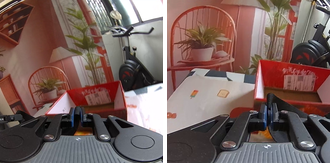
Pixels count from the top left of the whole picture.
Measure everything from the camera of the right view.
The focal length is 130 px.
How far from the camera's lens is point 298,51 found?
50.88 inches

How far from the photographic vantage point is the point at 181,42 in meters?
0.674

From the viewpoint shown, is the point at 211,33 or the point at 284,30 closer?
the point at 211,33

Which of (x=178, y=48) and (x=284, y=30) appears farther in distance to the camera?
(x=284, y=30)

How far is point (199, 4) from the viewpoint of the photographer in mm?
601

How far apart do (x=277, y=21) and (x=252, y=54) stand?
0.304 meters

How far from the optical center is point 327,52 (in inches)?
39.09

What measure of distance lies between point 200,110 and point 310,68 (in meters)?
0.431

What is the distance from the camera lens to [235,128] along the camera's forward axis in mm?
79

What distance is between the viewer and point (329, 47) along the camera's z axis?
976mm

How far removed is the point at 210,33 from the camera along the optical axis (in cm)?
72.5

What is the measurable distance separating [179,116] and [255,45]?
0.689 m

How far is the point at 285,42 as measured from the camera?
0.984 meters

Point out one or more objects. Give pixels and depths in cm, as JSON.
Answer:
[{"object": "open red box", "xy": [298, 89], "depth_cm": 51.8}, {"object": "exercise bike", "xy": [329, 54], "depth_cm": 97.6}]

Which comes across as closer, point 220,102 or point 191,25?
point 220,102

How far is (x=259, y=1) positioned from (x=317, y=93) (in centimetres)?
64.9

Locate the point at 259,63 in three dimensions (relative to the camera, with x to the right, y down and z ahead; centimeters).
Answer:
(3.9, -6.5, 46.6)

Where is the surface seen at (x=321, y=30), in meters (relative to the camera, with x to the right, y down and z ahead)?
(0.643, -0.461, 0.994)
